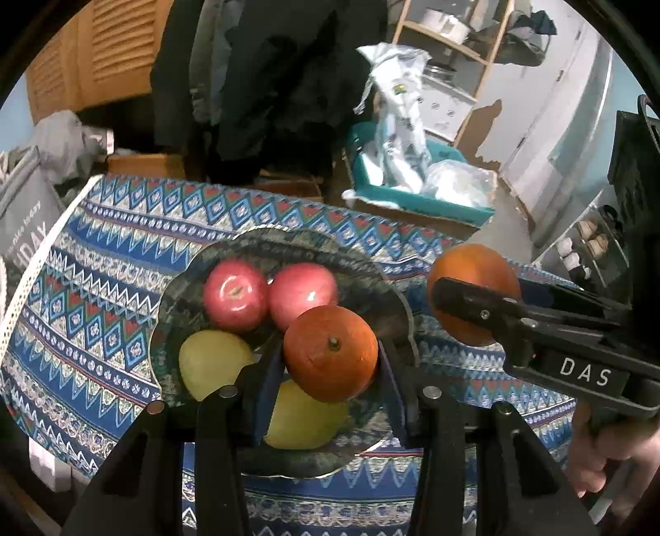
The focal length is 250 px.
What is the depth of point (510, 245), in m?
1.118
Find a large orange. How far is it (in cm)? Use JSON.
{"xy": [331, 346], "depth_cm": 9.9}
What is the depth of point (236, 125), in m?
0.401
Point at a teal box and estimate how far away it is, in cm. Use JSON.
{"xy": [363, 132], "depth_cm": 54.1}
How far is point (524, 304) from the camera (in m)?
0.081
